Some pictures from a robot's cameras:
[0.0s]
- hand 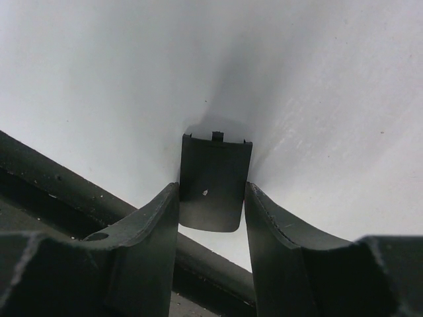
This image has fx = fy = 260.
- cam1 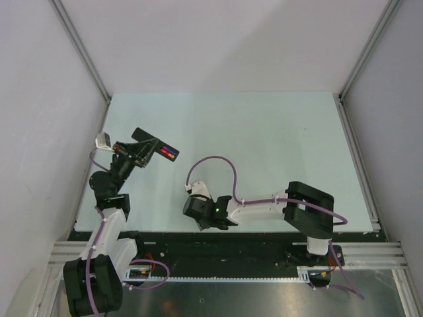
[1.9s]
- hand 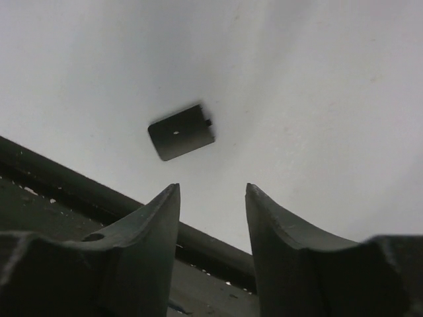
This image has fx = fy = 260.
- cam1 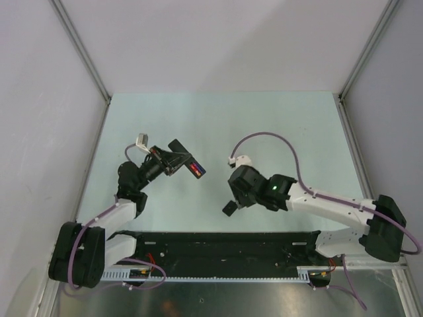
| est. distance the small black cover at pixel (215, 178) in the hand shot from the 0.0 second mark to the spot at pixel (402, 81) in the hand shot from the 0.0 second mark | 107 mm |
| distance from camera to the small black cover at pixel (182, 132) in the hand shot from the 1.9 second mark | 247 mm |
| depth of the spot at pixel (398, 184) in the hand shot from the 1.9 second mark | 251 mm |
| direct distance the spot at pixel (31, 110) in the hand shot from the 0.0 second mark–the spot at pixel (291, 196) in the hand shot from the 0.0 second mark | 158 mm |
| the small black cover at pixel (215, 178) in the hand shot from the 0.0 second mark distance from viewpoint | 141 mm |
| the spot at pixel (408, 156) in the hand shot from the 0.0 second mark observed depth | 140 mm |
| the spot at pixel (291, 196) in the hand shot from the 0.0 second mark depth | 152 mm |
